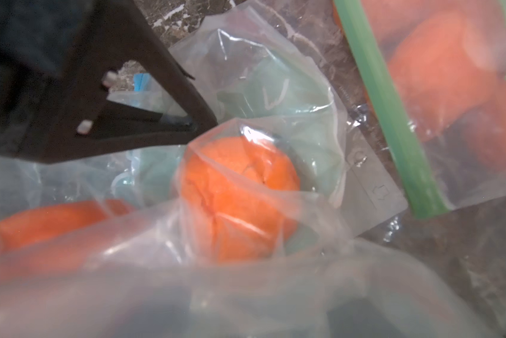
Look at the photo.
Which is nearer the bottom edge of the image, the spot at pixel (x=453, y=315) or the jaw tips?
The spot at pixel (x=453, y=315).
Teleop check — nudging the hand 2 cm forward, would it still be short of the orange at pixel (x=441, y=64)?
Yes.
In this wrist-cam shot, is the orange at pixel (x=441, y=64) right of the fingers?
Yes.
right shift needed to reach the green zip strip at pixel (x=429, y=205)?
Yes.
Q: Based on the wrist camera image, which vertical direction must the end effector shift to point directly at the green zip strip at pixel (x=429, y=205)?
Up.
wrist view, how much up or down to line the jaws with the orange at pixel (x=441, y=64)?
Up by 8.3 cm.
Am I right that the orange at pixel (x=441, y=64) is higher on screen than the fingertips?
Yes.
